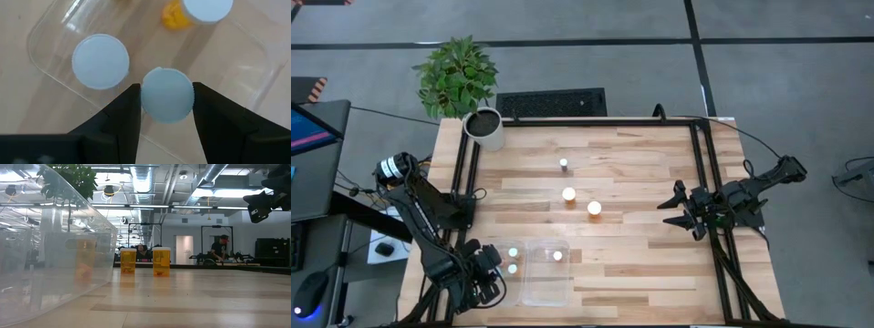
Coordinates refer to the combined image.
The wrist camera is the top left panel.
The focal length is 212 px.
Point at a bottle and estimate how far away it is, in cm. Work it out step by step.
Location: (166, 95)
Edges: (167, 68), (167, 123)
Size in pixels = 123 - 68 = 55 px
True size ≈ 2.5 cm
Distance = focal length · true size / size in pixels = 212 · 2.5 / 55 = 9.6 cm
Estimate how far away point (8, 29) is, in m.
0.15
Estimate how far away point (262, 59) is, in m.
0.18
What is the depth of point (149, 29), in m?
0.17
